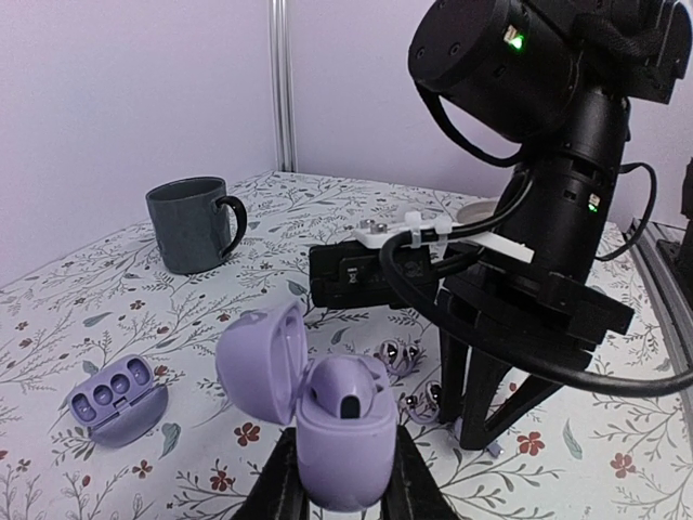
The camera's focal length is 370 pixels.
For the surface at [623, 454] and the surface at [164, 286], which is farther from the camera? The surface at [164, 286].
The surface at [210, 338]: more than 5 inches from the lens or not? Answer yes or no. Yes.
Depth of the surface at [135, 93] from the viewer? Answer in inches. Approximately 18.9 inches.
Quick one: depth of the surface at [364, 101]? Answer in inches. Approximately 27.1 inches.
